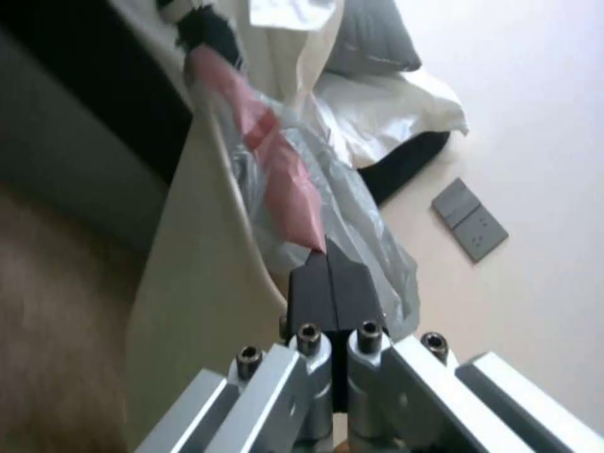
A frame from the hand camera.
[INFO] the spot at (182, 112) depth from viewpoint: 547 millimeters.
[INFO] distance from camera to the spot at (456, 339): 678 millimeters.
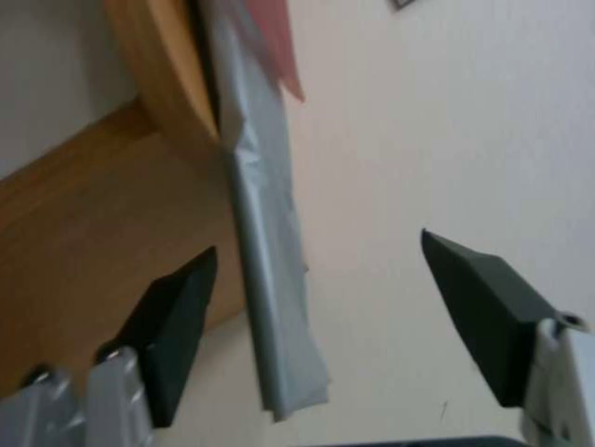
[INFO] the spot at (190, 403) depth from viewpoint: 408 millimeters.
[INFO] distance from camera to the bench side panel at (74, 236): 127 millimeters.
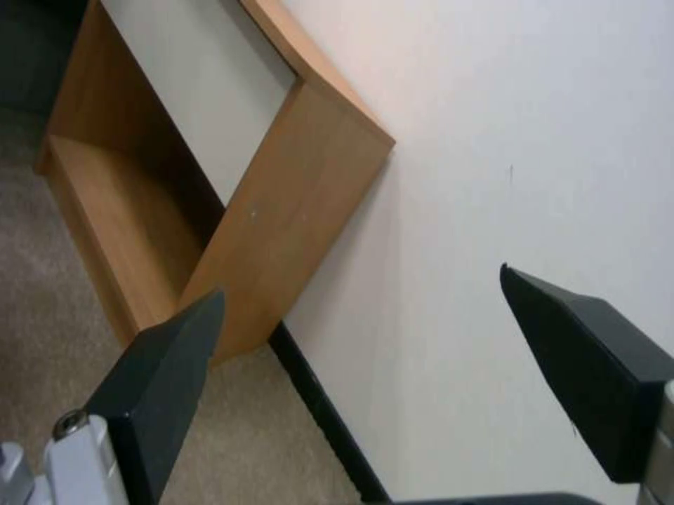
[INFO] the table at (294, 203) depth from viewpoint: 507 millimeters.
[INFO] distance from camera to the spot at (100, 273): 563 millimeters.
